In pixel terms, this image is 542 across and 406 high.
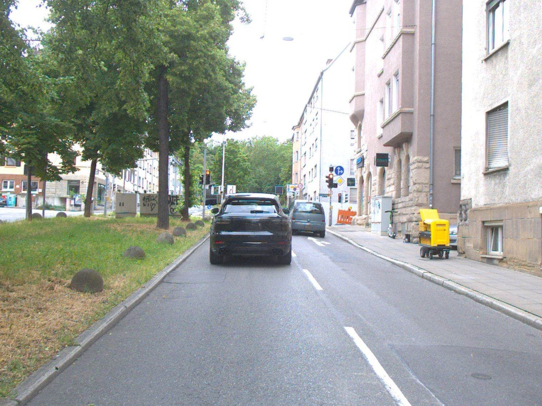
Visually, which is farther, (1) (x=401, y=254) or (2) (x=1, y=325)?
(1) (x=401, y=254)

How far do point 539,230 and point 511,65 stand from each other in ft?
14.6

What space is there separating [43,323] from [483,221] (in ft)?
43.7

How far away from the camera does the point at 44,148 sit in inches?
856

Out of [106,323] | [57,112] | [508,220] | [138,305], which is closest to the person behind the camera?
[106,323]

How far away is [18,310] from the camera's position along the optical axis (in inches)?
272

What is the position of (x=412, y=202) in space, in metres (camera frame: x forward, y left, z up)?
(24.18, -5.91, 0.04)

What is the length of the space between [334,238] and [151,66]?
55.3 ft

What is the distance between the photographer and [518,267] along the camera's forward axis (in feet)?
46.8

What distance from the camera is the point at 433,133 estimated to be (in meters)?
23.5

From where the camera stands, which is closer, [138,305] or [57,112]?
[138,305]

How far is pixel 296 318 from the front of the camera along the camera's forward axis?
24.9ft

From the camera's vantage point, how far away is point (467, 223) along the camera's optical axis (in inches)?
698

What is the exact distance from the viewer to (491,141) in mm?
16507

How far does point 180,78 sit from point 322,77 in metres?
40.3

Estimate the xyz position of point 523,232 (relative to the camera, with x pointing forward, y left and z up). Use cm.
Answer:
(1407, -616, -69)

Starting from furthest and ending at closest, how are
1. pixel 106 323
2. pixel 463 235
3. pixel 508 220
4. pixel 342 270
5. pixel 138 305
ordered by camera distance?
pixel 463 235 → pixel 508 220 → pixel 342 270 → pixel 138 305 → pixel 106 323

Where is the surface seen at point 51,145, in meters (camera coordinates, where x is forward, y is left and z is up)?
(22.29, 8.45, 2.10)

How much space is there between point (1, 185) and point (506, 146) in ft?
214

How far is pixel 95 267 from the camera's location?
34.2ft

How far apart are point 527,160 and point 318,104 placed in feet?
158

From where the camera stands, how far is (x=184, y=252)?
51.2 feet

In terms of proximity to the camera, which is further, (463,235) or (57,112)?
(57,112)
